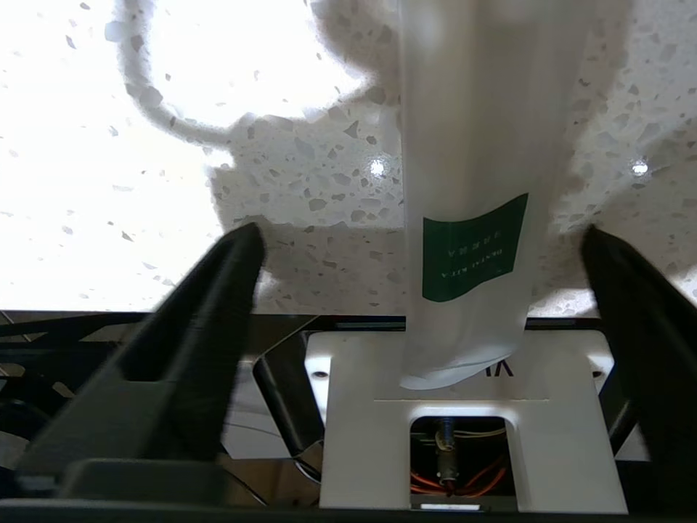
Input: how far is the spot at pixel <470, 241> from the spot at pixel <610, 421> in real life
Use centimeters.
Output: approximately 28.1 cm
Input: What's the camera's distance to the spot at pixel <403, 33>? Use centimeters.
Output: approximately 8.5 cm
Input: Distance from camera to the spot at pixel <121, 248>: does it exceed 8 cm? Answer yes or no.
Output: yes
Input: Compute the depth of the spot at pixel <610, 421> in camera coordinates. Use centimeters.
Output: approximately 31.2 cm
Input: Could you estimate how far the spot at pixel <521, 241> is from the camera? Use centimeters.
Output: approximately 11.6 cm
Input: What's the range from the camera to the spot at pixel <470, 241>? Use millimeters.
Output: approximately 108 mm
